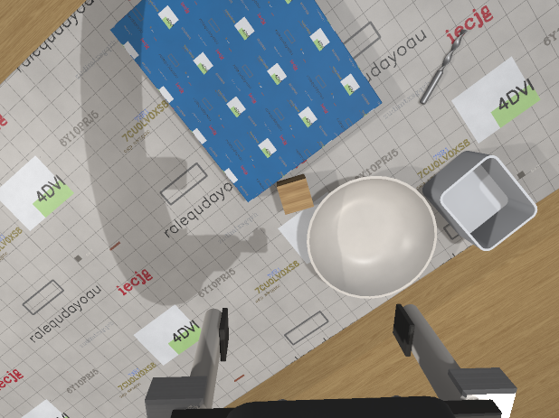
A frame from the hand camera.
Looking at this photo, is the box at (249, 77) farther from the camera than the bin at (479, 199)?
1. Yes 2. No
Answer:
2
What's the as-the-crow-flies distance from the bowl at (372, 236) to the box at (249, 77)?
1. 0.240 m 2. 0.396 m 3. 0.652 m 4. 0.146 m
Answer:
1
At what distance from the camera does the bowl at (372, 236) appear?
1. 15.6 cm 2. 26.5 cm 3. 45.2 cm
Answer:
3
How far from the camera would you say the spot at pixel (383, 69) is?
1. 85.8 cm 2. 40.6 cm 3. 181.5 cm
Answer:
2
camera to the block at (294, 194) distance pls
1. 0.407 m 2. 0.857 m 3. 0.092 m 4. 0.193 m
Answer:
1
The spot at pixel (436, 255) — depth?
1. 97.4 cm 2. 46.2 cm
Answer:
2
